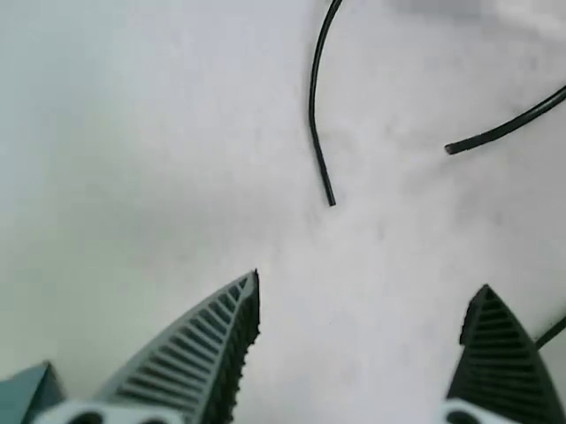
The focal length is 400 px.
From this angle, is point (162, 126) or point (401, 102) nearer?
point (401, 102)

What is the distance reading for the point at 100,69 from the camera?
0.776 ft

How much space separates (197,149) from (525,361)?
0.185 meters

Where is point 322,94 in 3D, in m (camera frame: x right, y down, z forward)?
(0.021, -0.063, 0.213)

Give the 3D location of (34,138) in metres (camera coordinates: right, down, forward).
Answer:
(-0.153, -0.046, 0.246)

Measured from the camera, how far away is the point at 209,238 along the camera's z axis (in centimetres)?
22.6

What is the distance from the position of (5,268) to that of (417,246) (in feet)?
0.816

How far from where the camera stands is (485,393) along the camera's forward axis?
82mm

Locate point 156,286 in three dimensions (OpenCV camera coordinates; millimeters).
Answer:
(-74, 43, 233)

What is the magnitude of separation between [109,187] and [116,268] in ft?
0.159

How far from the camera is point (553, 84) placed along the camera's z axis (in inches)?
7.55

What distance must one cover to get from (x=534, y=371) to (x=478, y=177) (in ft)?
0.435

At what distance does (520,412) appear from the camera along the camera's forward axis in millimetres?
77

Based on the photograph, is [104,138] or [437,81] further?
[104,138]

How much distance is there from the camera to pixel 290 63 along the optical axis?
21.6cm

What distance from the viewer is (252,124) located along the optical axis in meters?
0.220

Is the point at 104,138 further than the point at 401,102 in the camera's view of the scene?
Yes

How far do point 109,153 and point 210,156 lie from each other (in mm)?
63

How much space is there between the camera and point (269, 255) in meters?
0.220

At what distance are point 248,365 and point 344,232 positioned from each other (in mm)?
91

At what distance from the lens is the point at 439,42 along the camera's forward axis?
20.1cm
